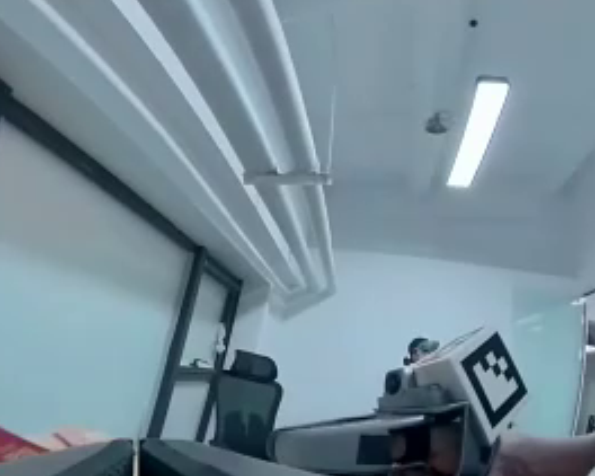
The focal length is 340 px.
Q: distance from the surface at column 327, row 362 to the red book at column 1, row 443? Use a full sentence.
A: The direct distance between the surface at column 327, row 362 and the red book at column 1, row 443 works out to 3.05 metres.
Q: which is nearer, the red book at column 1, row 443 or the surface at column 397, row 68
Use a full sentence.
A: Of the surface at column 397, row 68 and the red book at column 1, row 443, the one nearer the lens is the red book at column 1, row 443.
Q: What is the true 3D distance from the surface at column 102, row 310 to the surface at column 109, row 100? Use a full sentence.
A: The 3D distance between the surface at column 102, row 310 and the surface at column 109, row 100 comes to 1.02 metres.
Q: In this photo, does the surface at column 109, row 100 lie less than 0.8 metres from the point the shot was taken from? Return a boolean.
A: False
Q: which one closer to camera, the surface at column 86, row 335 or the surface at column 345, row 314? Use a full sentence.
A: Of the surface at column 86, row 335 and the surface at column 345, row 314, the camera is closer to the surface at column 86, row 335.
